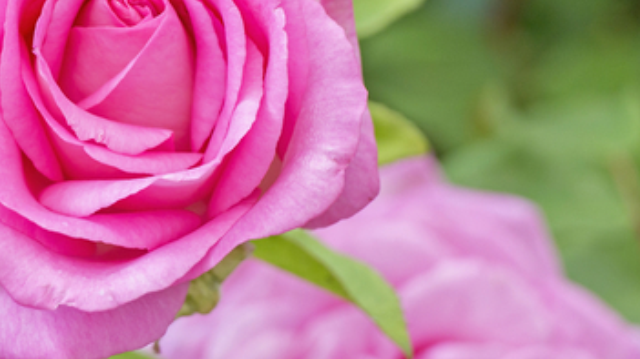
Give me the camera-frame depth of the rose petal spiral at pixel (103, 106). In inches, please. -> 9.0
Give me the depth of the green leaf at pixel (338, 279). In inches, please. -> 9.8
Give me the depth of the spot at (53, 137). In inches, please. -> 9.0
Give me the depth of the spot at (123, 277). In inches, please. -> 8.4
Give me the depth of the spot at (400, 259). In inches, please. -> 12.4
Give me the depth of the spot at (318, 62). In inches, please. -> 8.6
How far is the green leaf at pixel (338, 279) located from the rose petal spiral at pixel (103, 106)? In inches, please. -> 2.1
